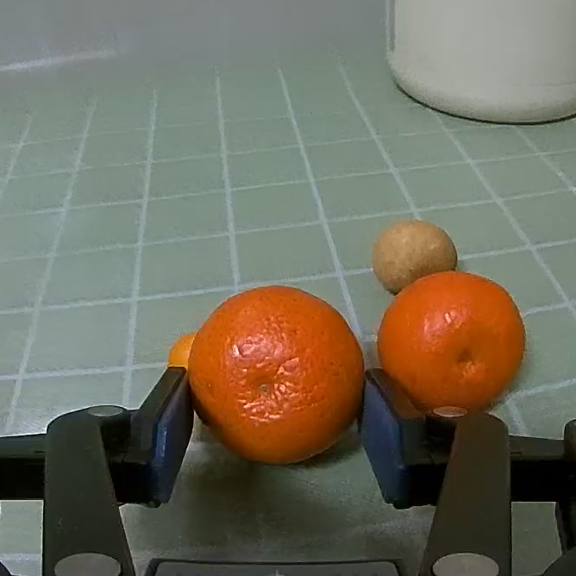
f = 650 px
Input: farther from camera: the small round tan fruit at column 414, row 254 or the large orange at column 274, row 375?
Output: The small round tan fruit
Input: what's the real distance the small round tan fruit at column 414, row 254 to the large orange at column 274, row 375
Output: Approx. 8.7 centimeters
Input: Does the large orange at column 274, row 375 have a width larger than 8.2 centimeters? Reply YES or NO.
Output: NO
